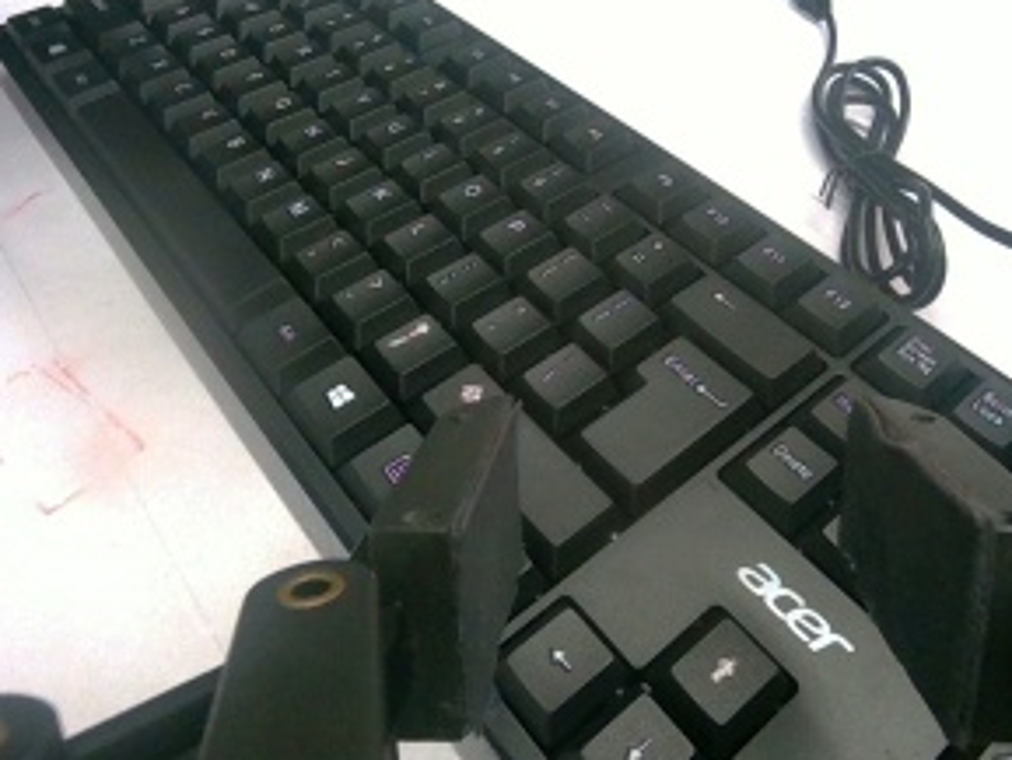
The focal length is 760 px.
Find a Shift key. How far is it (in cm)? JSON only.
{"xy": [660, 436], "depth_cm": 15.0}
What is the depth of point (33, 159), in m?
0.237
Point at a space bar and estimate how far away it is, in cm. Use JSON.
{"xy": [225, 267], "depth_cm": 18.3}
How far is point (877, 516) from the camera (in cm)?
9.1
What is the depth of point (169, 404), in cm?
18.0
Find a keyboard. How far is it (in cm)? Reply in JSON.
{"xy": [421, 243], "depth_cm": 18.4}
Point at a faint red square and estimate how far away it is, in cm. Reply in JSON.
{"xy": [36, 425], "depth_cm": 17.6}
